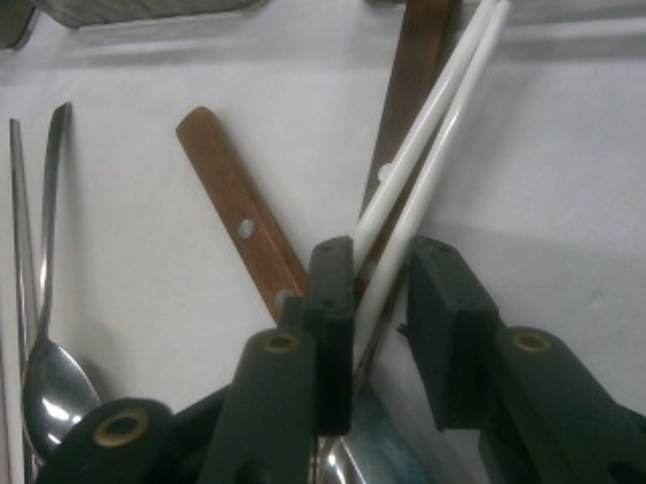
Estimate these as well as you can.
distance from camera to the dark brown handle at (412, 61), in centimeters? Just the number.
13
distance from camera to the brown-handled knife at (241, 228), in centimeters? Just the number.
14
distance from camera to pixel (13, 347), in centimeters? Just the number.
19
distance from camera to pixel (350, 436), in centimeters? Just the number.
9
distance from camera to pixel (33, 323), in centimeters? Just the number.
19
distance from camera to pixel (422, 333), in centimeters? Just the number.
8
